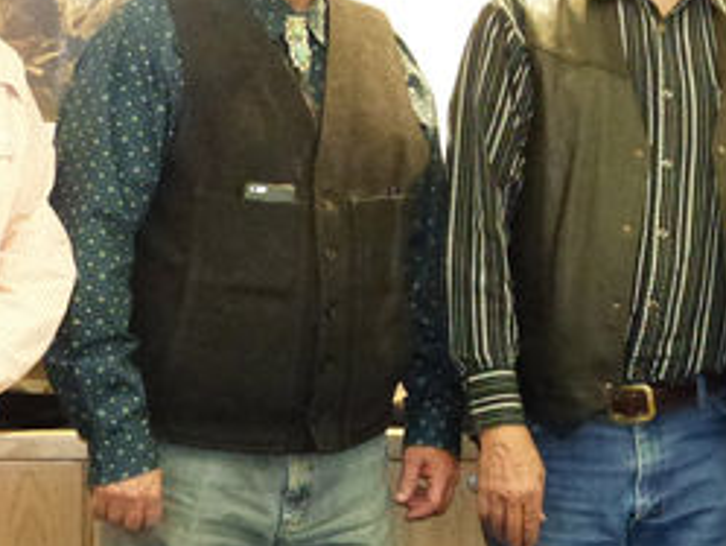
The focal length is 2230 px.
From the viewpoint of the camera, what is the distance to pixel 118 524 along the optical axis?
3.02 meters

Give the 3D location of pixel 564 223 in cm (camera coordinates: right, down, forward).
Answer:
(28, -7, 308)

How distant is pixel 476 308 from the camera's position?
3.04m

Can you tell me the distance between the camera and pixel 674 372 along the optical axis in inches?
121

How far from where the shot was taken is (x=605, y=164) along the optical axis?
3.08 m

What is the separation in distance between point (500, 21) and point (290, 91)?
32cm

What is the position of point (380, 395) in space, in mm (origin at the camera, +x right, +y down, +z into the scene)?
(24, 169, 3084)

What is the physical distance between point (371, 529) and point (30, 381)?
1.15 metres

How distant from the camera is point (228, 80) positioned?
301 cm

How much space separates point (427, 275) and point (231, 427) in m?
0.39

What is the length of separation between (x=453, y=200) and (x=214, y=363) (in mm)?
398

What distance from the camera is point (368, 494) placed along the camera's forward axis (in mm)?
3074

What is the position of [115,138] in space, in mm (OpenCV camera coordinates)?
(-326, -177, 2992)

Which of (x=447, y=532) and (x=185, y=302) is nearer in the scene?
(x=185, y=302)

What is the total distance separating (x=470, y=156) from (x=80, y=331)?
1.90 feet

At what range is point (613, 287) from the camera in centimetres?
306

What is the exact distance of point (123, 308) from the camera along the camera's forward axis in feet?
9.82

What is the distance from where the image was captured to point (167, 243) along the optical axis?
3016 mm

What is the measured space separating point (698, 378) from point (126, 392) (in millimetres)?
793
